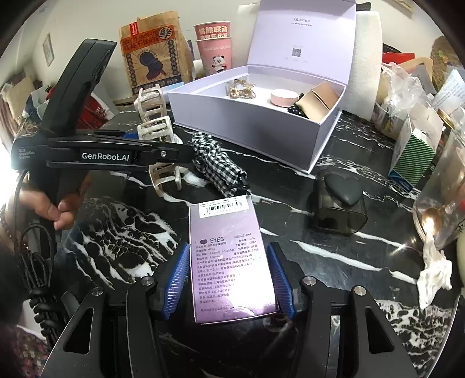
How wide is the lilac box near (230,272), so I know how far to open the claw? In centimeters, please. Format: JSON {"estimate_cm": 4.9}
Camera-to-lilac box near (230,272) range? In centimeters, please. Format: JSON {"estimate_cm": 10.4}
